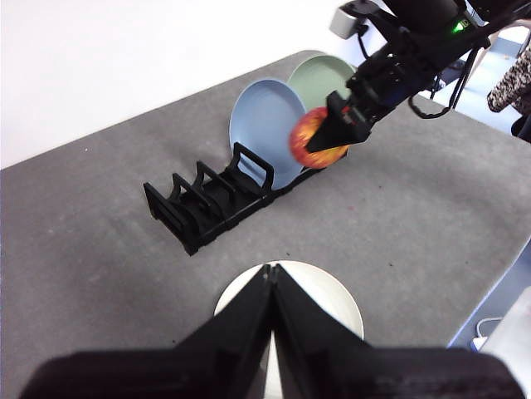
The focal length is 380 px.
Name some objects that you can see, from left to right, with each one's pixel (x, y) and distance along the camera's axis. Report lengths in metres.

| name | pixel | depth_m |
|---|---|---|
| black dish rack | [197, 213] | 0.649 |
| blue plate | [264, 115] | 0.702 |
| green plate | [319, 76] | 0.754 |
| white plate | [326, 290] | 0.568 |

